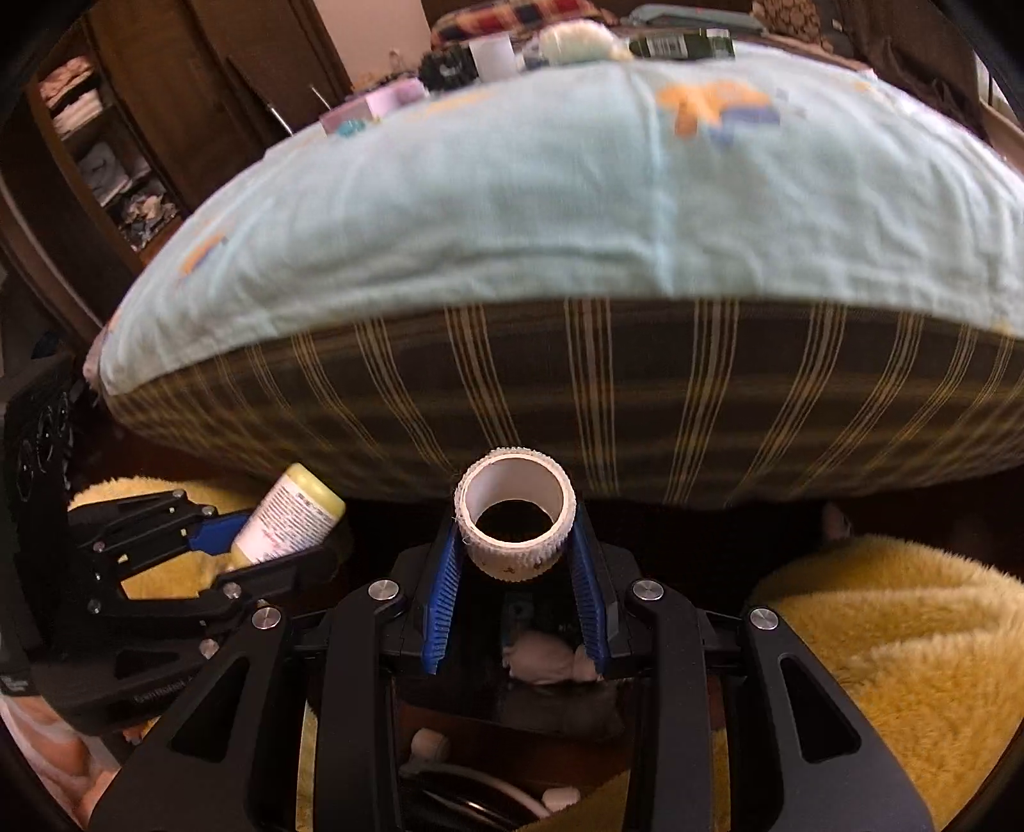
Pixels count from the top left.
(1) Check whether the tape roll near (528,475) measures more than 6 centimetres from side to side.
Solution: No.
